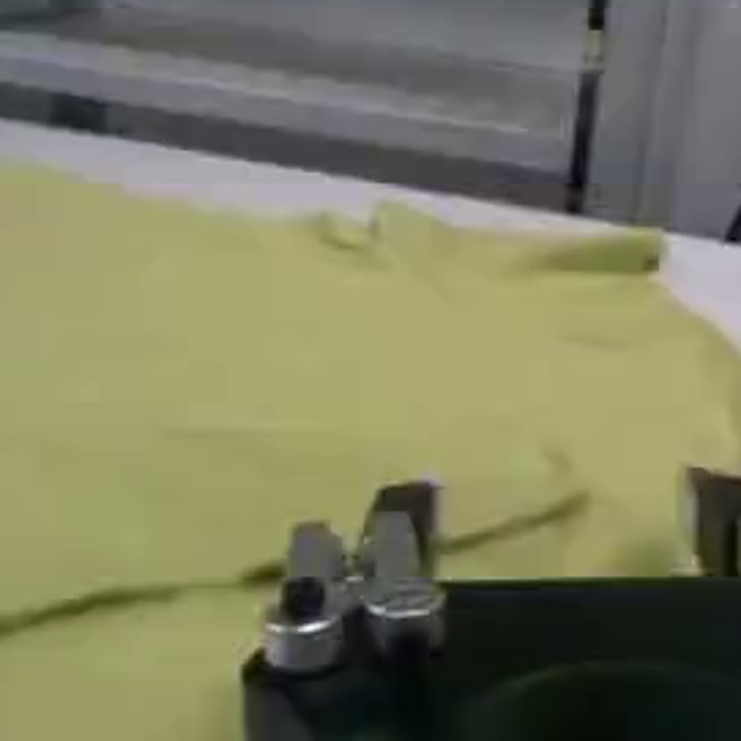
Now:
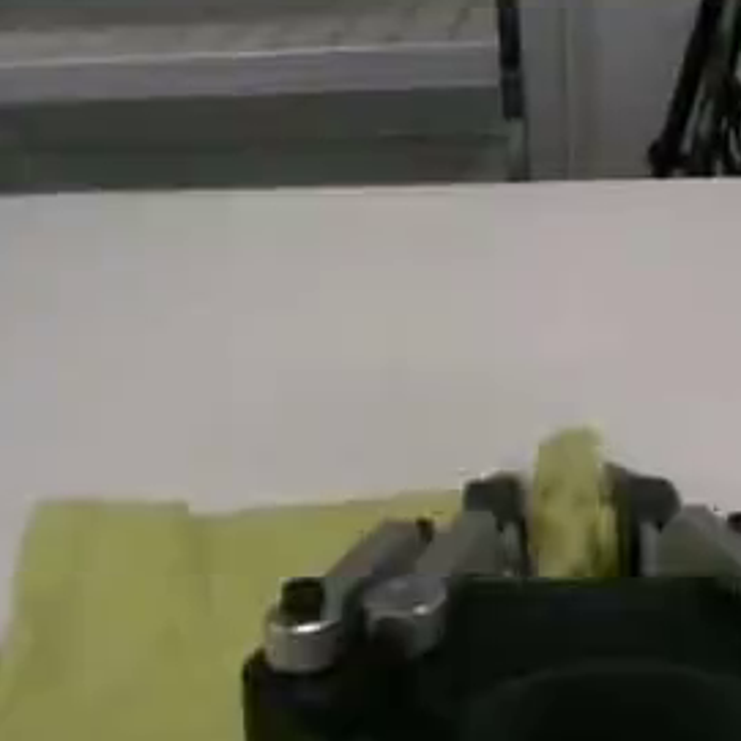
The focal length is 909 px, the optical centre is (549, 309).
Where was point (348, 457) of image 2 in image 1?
[361, 326]
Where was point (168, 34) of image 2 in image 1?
[313, 83]
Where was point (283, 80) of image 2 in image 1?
[395, 136]
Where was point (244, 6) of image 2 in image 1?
[380, 76]
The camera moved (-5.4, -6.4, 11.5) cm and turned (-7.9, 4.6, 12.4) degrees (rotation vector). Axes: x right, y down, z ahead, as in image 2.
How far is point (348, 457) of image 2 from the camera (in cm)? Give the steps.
Same point in image 1: (361, 326)
Lens distortion: small
With the camera's turn undone = (361, 326) rotated by (7.9, -4.6, -12.4) degrees = (278, 249)
Parallax in y = 249 - 457 = -208 px
Pixels from centre = 249 - 309 = -60 px
Depth = (focal length · move down - pixels from centre · move ahead) / parallax = (909 · (-6.4) - (-60) · 11.5) / (-208) = (-5817.6 - (-690)) / (-208) = -5127.6 / (-208) = 24.7 cm
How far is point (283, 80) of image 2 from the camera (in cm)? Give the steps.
Same point in image 1: (395, 136)
Lens distortion: small
With the camera's turn undone = (395, 136) rotated by (7.9, -4.6, -12.4) degrees = (263, 46)
Parallax in y = 46 - 80 = -34 px
Pixels from centre = 46 - 309 = -263 px
Depth = (focal length · move down - pixels from centre · move ahead) / parallax = (909 · (-6.4) - (-263) · 11.5) / (-34) = (-5817.6 - (-3024.5)) / (-34) = -2793.1 / (-34) = 82.1 cm
